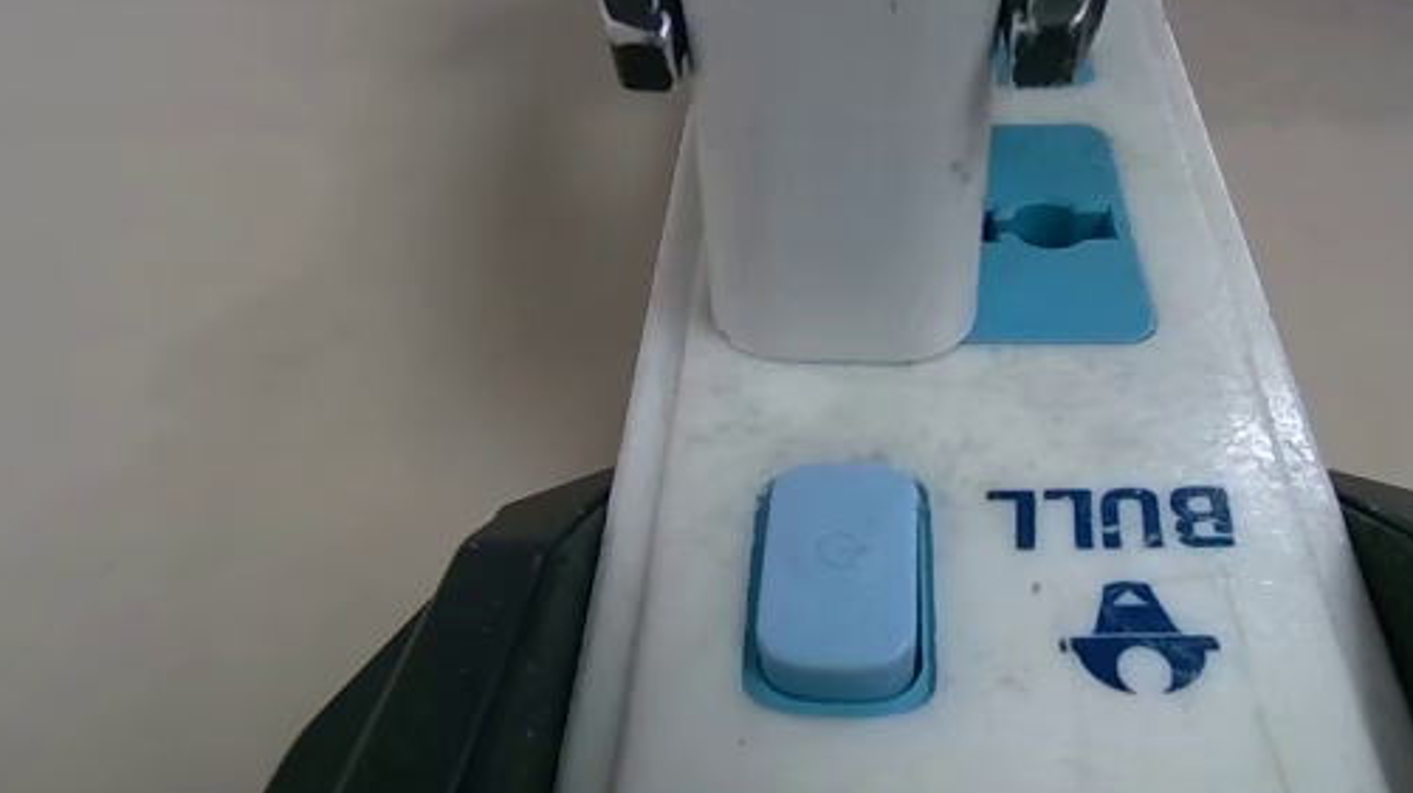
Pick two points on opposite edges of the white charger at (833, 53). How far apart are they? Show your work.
True span ~ 2.1 cm
Opposite edges: (692, 53), (991, 53)
Span in pixels = 991 - 692 = 299 px
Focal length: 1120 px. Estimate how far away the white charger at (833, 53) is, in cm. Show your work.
Distance = focal length * true span / span in pixels = 1120 * 2.1 / 299 = 7.9 cm
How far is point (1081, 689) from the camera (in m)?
0.08
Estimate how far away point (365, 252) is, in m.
0.15
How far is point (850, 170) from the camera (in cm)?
8.1
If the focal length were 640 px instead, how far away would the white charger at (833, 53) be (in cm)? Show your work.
Distance = focal length * true span / span in pixels = 640 * 2.1 / 299 = 4.5 cm
